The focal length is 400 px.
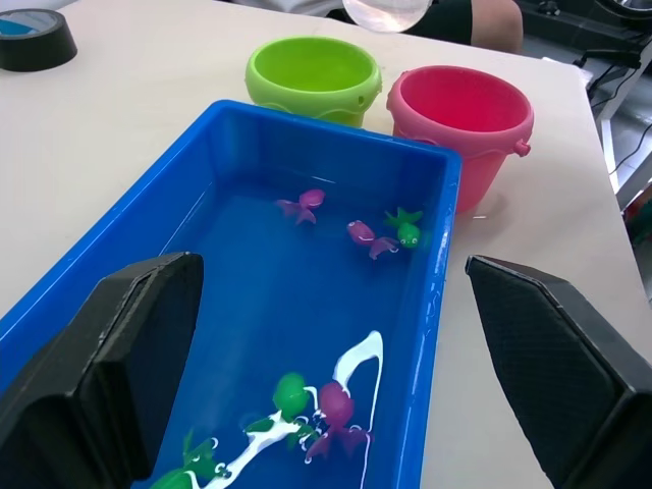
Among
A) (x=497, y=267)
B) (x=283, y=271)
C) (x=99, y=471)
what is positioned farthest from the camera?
(x=283, y=271)

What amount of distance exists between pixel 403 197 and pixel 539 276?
22.8 cm

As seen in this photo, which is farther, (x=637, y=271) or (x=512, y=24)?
(x=512, y=24)

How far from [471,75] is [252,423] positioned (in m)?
0.322

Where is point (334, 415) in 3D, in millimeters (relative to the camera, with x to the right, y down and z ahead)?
(6, 90, 209)

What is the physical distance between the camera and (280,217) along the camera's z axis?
318 millimetres

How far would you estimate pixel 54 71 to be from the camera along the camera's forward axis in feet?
1.598

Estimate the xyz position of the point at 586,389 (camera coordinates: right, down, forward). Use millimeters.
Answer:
(41, 23, 62)

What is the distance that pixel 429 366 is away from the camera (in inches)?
6.86

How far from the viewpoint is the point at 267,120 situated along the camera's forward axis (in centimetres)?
30.2

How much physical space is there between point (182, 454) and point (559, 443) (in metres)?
0.185

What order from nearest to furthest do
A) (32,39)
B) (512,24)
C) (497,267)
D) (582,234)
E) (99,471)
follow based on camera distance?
(99,471), (497,267), (582,234), (32,39), (512,24)

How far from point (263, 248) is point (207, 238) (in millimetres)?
43

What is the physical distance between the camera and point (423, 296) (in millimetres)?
198

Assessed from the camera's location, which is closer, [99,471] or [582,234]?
[99,471]

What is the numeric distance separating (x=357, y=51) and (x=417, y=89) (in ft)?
0.211

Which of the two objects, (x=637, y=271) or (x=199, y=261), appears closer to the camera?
(x=199, y=261)

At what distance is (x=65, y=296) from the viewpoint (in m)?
0.198

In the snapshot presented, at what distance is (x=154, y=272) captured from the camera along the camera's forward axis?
0.077 metres

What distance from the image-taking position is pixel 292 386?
0.710 ft

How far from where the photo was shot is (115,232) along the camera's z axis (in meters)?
0.223

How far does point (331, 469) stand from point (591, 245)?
286mm

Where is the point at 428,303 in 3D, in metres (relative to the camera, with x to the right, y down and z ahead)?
(0.051, 0.029, 0.196)
